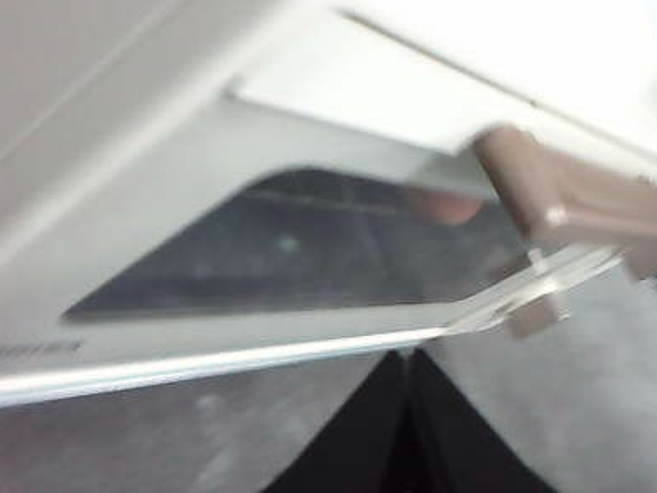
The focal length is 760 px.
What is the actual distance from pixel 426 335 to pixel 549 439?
16.9cm

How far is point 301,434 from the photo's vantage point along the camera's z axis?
36.7 cm

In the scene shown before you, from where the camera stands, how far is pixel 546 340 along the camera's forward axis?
0.63m

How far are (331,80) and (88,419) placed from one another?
0.20 meters

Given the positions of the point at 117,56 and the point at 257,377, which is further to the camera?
the point at 257,377

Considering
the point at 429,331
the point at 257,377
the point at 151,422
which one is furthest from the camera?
the point at 429,331

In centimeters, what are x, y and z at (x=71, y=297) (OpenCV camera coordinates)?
(-6.2, 1.2, 19.7)

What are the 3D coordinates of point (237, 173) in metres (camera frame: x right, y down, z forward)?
(-0.019, -0.015, 0.159)

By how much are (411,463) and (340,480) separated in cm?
3.0

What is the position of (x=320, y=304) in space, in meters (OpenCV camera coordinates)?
(-0.003, 0.022, 0.292)

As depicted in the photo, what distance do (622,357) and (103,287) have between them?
65.3cm

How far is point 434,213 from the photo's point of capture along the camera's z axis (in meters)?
0.23

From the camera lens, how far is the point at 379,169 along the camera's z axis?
7.22 inches

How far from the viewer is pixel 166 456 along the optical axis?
1.018 feet

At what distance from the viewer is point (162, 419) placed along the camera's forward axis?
31.7 cm

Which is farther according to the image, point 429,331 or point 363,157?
point 429,331

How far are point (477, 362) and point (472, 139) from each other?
36.8cm

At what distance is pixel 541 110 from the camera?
179 mm

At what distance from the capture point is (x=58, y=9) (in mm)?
135

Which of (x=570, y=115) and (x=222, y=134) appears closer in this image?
(x=222, y=134)

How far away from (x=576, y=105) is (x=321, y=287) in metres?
0.12

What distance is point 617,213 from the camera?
8.29 inches

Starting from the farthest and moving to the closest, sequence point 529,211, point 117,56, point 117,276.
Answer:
point 117,276
point 529,211
point 117,56
